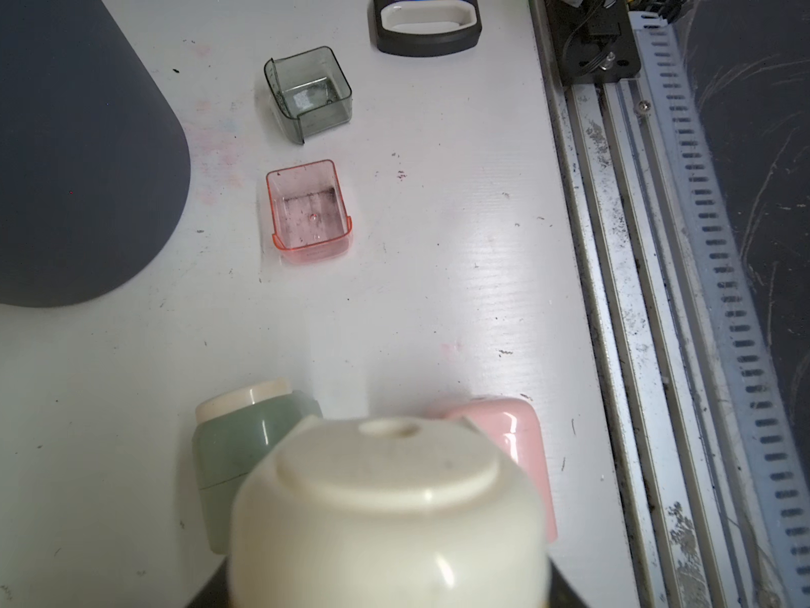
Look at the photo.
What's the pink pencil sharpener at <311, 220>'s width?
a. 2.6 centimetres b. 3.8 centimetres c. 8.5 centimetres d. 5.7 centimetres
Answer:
d
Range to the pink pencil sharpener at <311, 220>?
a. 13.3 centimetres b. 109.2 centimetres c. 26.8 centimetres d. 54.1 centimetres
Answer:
c
